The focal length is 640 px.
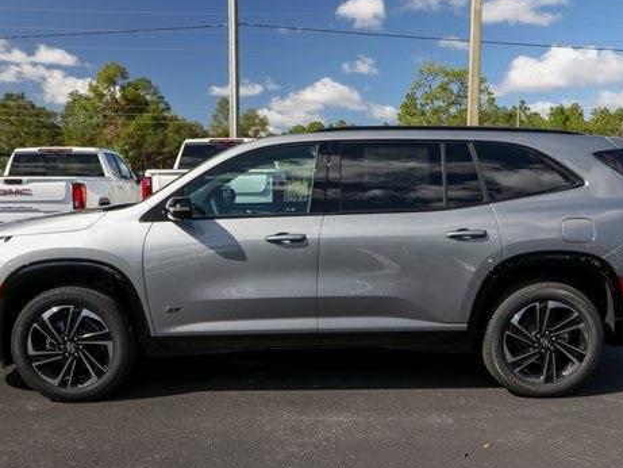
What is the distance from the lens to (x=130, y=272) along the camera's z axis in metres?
4.11

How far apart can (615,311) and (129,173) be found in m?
10.6

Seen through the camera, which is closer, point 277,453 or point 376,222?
point 277,453

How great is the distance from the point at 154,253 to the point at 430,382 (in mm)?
2188

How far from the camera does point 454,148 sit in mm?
4428

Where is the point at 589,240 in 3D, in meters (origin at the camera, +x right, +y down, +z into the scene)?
(1.83, 0.04, 4.25)

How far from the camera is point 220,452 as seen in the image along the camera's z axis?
3.53m

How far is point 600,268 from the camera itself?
4283mm

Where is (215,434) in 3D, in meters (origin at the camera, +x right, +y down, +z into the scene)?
(-0.57, 1.20, 3.76)

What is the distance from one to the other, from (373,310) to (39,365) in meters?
2.25

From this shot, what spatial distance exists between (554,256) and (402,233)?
1.04 metres

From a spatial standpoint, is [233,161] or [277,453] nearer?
[277,453]

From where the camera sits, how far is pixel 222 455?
350 cm

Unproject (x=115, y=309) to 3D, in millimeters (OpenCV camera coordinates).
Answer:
(-1279, 490, 4151)

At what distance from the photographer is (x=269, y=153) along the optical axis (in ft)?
14.3

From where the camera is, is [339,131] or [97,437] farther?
[339,131]

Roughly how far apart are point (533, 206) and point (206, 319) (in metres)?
2.30

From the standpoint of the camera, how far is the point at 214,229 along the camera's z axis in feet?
13.6

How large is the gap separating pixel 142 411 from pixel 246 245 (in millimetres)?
1277

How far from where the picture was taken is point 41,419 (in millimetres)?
3973

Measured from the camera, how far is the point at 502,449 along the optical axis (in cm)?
358
